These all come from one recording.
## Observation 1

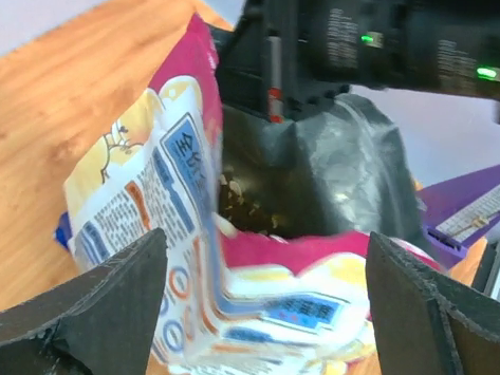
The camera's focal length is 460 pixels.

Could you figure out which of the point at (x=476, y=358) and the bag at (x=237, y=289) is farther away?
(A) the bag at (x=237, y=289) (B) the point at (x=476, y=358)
A
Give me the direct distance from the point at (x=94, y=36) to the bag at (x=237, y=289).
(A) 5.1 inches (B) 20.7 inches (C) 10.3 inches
B
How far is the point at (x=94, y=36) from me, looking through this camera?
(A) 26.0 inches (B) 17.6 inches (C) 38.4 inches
A
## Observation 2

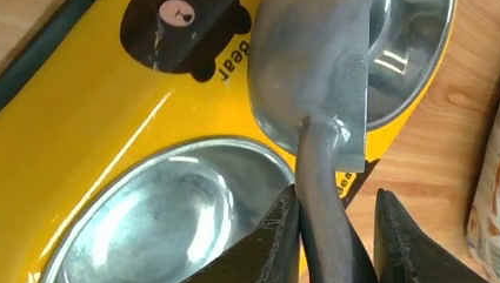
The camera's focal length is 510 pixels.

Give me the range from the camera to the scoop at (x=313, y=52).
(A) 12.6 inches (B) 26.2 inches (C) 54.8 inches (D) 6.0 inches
D
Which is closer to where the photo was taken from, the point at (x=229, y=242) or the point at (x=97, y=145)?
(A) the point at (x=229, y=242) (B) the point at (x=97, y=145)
B
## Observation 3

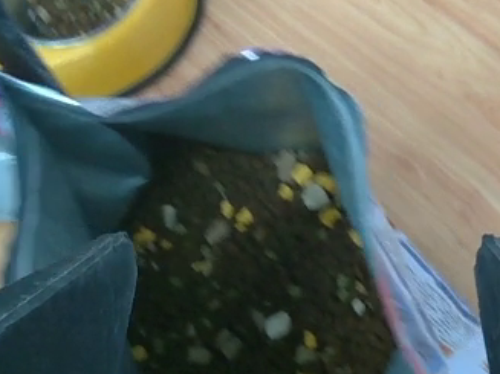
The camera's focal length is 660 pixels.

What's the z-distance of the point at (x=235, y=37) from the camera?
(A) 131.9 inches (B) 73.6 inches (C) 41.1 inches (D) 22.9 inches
D
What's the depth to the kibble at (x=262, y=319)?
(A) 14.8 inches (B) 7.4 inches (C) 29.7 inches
A
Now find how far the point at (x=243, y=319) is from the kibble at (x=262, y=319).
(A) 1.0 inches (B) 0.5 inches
B
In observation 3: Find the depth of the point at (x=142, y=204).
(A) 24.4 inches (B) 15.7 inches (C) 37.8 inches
B
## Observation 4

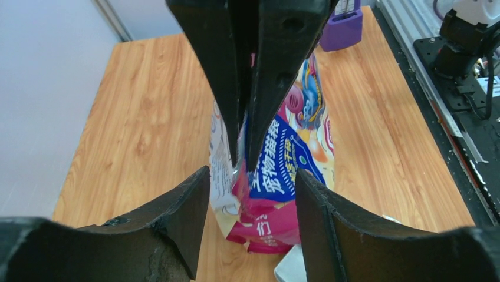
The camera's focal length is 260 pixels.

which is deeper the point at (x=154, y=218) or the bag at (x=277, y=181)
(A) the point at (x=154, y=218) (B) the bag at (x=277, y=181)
B
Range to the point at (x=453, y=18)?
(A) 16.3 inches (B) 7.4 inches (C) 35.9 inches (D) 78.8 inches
A
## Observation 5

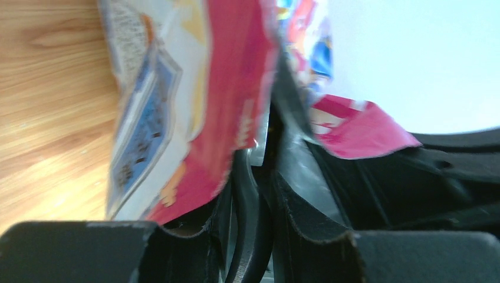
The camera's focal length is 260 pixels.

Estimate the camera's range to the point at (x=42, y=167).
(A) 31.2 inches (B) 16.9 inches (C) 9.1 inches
C
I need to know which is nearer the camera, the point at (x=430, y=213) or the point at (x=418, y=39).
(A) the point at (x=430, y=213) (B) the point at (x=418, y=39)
A
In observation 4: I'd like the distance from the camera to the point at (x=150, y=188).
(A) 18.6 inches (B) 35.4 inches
A
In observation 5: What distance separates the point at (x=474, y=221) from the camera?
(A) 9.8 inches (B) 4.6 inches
B
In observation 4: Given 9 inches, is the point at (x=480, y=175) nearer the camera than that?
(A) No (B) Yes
A
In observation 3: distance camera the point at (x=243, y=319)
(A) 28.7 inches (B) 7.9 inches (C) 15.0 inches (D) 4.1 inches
C
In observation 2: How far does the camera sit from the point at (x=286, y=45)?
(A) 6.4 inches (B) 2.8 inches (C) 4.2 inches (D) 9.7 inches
A
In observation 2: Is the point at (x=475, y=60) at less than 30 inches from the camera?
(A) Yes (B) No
A
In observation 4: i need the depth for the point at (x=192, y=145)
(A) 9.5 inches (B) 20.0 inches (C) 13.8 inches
B
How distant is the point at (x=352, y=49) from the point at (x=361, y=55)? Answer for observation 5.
1.0 inches
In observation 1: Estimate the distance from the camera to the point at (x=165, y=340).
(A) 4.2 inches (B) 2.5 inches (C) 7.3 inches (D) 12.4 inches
D
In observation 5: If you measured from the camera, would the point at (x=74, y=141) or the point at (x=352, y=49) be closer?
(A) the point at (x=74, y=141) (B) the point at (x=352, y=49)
A
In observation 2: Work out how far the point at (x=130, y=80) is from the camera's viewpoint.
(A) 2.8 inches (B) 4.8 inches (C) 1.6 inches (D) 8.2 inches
D
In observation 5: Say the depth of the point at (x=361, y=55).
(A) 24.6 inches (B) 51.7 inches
A
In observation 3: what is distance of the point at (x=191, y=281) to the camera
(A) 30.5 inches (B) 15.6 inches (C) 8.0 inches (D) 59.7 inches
B
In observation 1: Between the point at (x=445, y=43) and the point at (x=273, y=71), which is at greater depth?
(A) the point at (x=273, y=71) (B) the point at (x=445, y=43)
A
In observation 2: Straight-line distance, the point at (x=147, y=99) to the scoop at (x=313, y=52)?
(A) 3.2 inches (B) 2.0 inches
A
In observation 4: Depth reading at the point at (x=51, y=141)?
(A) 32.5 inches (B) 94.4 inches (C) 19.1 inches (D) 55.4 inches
C
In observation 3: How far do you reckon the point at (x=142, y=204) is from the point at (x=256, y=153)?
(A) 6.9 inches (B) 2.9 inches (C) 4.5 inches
B
